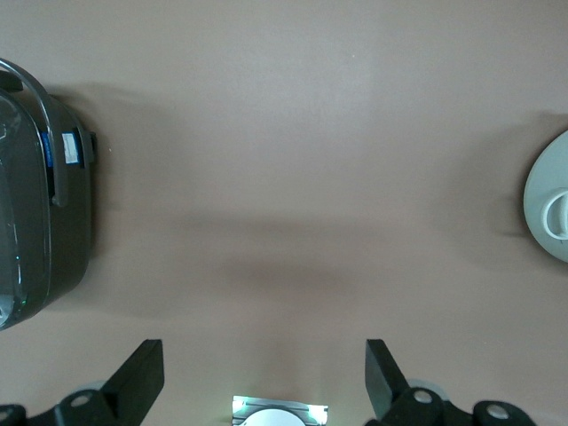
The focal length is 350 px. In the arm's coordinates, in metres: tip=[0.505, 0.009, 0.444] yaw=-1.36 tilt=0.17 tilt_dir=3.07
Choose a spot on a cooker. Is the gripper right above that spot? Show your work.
Cooker: at (40, 204)
Where the gripper would land: (292, 188)
Offset right in the picture: about -0.336 m
Offset up in the picture: about 0.011 m (measured in the arm's xy plane; from this camera angle, the point appears below the landing spot)
Picture right, in the arm's axes = (cos(yaw), sin(yaw)) = (cos(-1.36), sin(-1.36)) = (0.209, -0.978)
Picture up, in the arm's axes = (-sin(yaw), cos(yaw)) = (0.978, 0.209)
Move = offset right * picture right + offset up * picture up = -0.336 * (0.209, -0.978) + 0.011 * (0.978, 0.209) = (-0.059, 0.331) m
New position = tip + move = (0.505, 0.009) + (-0.059, 0.331) = (0.446, 0.340) m
Distance to move = sqrt((-0.059)^2 + 0.331^2) = 0.336 m
Lined up (within 0.02 m)? 0.336 >= 0.02, so no
